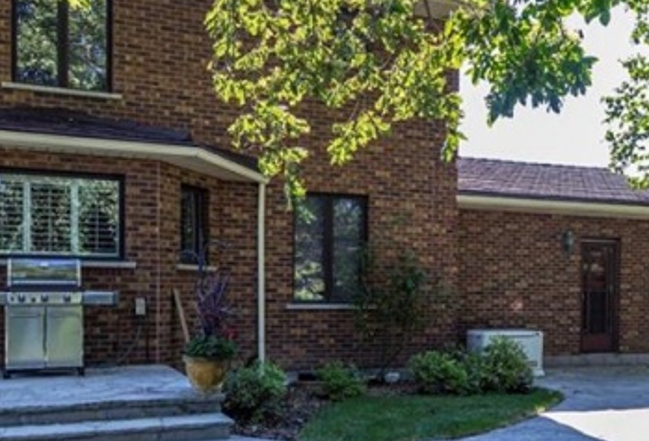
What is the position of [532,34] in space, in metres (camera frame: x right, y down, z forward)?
(1.49, -1.33, 5.20)

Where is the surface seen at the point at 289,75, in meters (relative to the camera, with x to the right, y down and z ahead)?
(-0.30, -1.24, 6.20)

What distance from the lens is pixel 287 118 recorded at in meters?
6.59

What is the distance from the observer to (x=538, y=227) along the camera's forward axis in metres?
14.1

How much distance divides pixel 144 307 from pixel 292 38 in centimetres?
480

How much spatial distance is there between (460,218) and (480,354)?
9.50 feet

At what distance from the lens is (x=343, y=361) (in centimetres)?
1161

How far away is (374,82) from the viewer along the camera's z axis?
20.7 ft

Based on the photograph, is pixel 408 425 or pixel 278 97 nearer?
pixel 278 97

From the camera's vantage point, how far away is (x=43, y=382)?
815 cm

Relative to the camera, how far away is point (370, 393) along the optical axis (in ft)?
34.9

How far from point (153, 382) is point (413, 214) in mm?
5672

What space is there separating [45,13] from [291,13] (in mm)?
5587

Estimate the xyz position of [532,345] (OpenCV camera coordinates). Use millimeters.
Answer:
(3595, 2146, 12661)

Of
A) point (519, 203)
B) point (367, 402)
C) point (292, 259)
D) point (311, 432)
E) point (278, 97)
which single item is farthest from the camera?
point (519, 203)

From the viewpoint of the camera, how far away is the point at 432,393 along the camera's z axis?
10795mm

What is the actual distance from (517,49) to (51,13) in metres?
7.58

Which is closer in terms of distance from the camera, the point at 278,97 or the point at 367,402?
the point at 278,97

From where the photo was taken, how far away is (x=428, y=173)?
41.1 ft

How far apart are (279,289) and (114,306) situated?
9.08 ft

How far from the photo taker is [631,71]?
13774 millimetres

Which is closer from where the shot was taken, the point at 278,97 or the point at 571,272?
the point at 278,97

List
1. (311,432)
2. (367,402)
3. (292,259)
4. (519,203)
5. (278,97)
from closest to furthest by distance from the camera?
(278,97), (311,432), (367,402), (292,259), (519,203)
